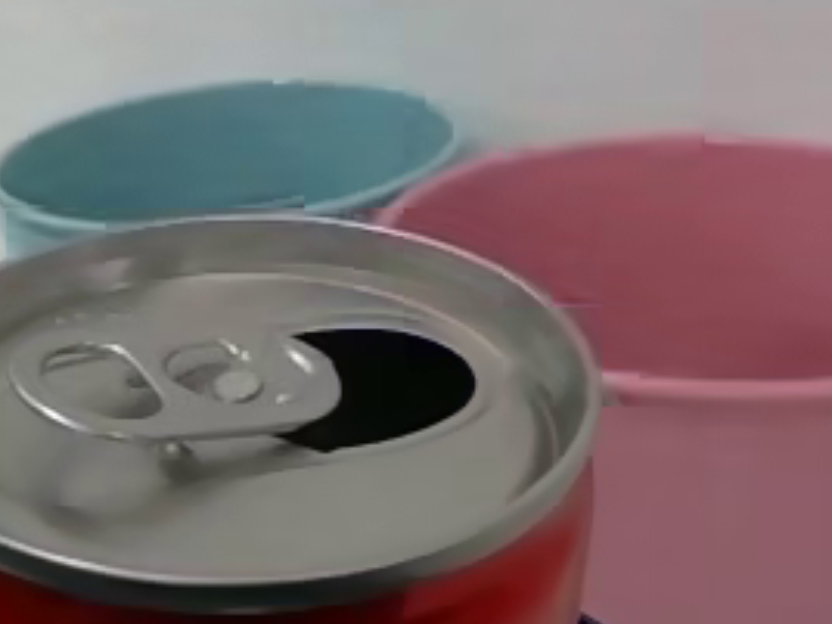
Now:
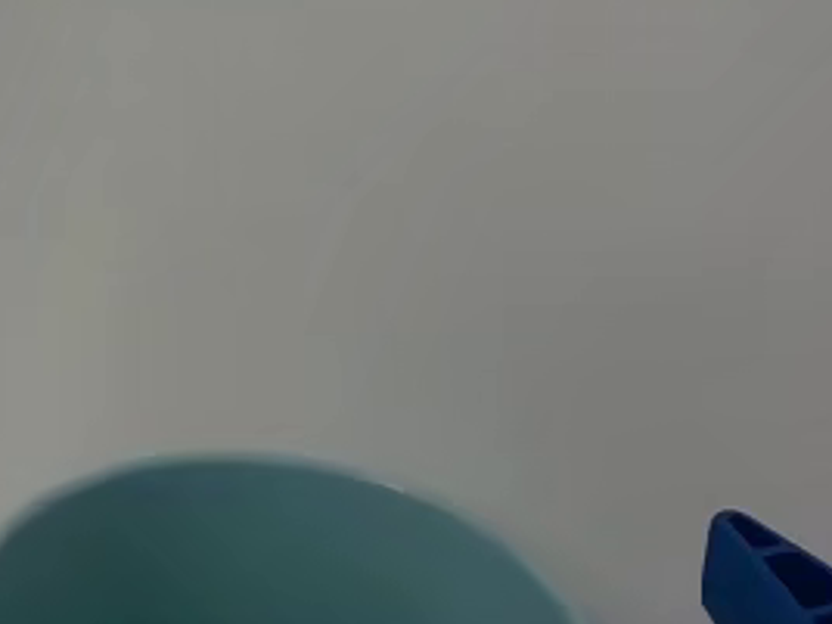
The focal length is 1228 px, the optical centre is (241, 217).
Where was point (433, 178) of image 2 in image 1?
out of view
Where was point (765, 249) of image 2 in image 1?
out of view
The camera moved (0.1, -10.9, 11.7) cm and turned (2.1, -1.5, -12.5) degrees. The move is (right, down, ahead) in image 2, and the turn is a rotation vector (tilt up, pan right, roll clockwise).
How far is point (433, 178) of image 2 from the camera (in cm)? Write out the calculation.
Same point in image 1: out of view, so can't triangulate
Depth ~ 37.3 cm
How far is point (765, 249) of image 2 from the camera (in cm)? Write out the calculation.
Same point in image 1: out of view, so can't triangulate
Depth ~ 29.5 cm
